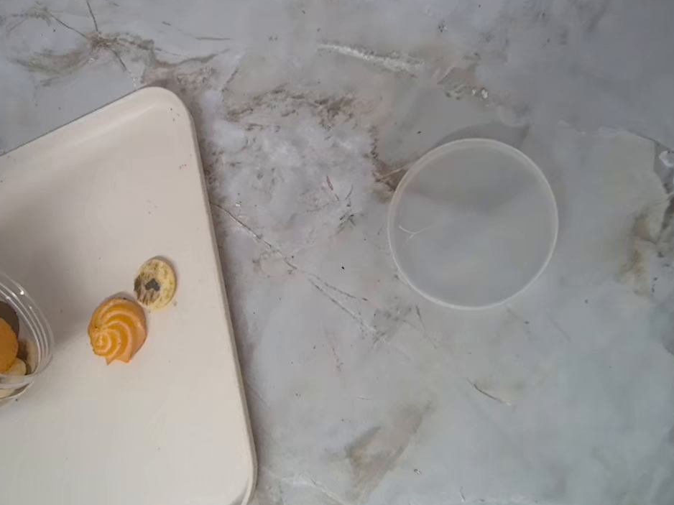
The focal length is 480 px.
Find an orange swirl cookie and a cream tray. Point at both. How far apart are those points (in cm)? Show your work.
Orange swirl cookie: at (121, 331), depth ≈ 31.0 cm
Cream tray: at (85, 446), depth ≈ 32.2 cm
Difference in the image plane ≈ 7.8 cm
Depth difference = 32.2 − 31.0 = 1.2 cm
Total distance = √(difference in the image plane² + depth difference²) = √(7.8² + 1.2²) = 7.9 cm
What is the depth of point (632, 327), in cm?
23.3
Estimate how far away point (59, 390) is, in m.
0.333
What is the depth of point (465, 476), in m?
0.249
